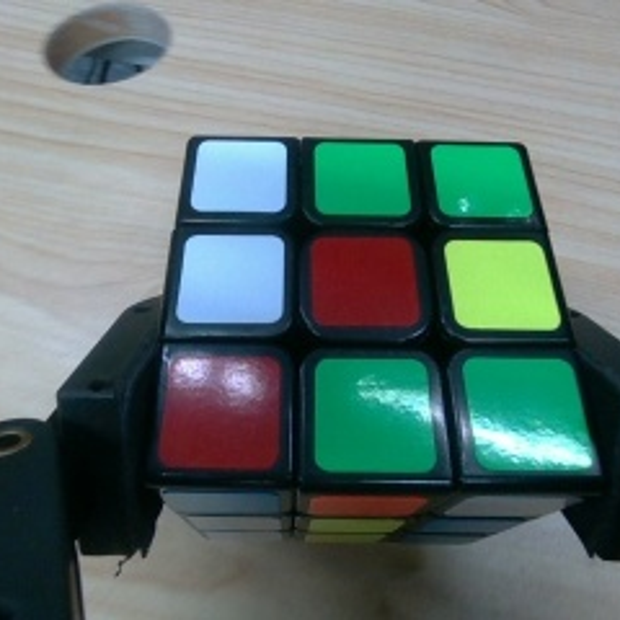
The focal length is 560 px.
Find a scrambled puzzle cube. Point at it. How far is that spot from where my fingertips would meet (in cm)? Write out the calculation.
Where the fingertips would meet: at (335, 342), depth: about 11.2 cm
Scrambled puzzle cube: at (373, 419), depth: about 6.4 cm
Ahead = object depth - fingertip depth = 6.4 - 11.2 = -4.8 cm
Right of the fingertips: about 0.0 cm
Down from the fingertips: about 0.6 cm
Distance = sqrt(ahead^2 + right^2 + down^2) = sqrt((-4.8)^2 + 0.0^2 + 0.6^2) = 4.8 cm
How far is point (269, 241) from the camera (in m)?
0.076
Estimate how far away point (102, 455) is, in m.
0.063
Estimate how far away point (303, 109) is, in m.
0.197
